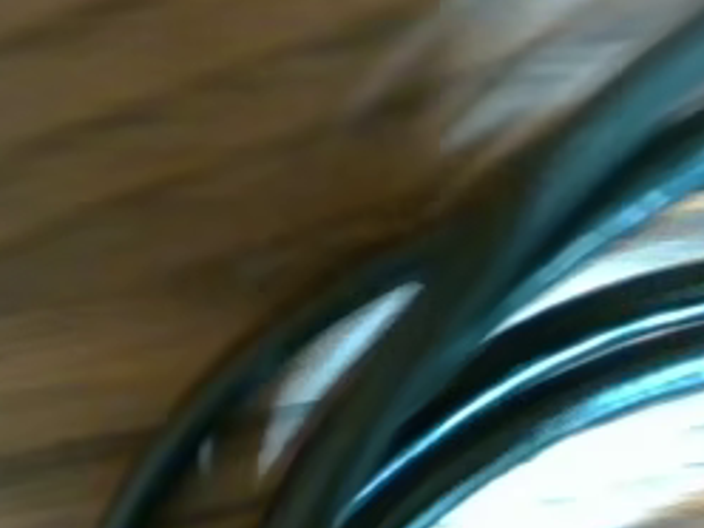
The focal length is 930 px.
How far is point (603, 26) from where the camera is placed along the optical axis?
0.069 metres

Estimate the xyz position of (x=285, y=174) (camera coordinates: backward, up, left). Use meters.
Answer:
(-0.071, 0.007, 0.005)

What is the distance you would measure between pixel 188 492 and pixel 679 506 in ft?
0.155

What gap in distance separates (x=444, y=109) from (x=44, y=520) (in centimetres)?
5.0

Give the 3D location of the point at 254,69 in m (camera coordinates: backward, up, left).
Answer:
(-0.067, 0.014, 0.007)

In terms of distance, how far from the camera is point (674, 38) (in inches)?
2.76

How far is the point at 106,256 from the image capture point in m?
0.071

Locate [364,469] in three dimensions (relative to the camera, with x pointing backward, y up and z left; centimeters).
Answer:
(-8.0, -1.8, -0.1)

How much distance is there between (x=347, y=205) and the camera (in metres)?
0.072

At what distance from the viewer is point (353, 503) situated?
82 millimetres

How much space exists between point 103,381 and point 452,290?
0.098 ft

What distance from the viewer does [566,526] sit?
9.0 centimetres

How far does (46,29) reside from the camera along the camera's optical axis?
64 millimetres

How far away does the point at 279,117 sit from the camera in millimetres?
69

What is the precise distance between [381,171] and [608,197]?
0.70 inches

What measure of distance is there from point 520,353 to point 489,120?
2.1cm

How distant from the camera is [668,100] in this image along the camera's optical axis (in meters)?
0.072
